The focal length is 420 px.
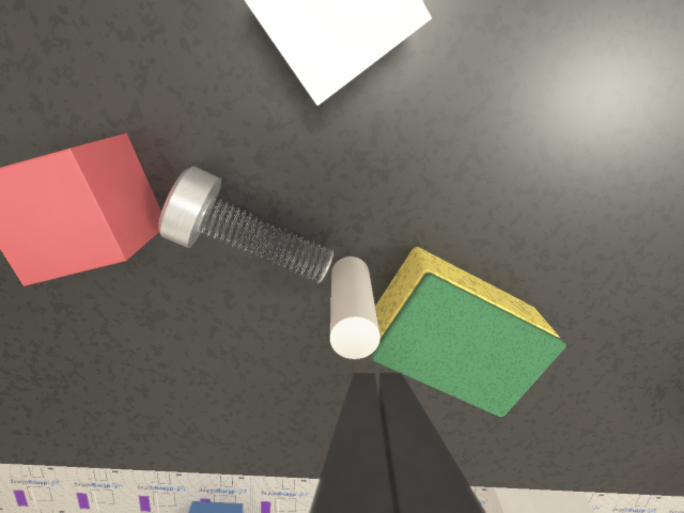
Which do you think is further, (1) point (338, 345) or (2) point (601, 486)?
(2) point (601, 486)

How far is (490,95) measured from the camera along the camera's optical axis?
0.206 meters

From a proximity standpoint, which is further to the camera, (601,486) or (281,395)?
(601,486)

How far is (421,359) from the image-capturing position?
0.220 m

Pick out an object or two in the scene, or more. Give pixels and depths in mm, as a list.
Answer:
- cube [336,35]: 151 mm
- cylinder [353,310]: 184 mm
- bolt [223,221]: 202 mm
- sponge [462,335]: 214 mm
- block [75,210]: 175 mm

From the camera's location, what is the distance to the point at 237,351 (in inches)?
10.39

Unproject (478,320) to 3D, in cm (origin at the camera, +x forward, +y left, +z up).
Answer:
(21.1, -6.8, -3.2)

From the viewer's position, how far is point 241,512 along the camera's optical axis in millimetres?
1608

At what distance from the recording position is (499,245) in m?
0.238

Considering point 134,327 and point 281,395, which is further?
point 281,395

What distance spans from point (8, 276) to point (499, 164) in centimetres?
28.2

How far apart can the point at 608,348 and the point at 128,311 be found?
0.299 m

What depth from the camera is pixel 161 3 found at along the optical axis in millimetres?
189

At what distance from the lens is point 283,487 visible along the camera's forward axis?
63.56 inches

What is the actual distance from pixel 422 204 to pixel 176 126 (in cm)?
13.3

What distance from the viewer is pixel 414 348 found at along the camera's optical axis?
8.55 inches

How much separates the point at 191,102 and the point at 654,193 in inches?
9.75

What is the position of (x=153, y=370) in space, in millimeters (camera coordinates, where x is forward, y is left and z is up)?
(269, 121, -73)
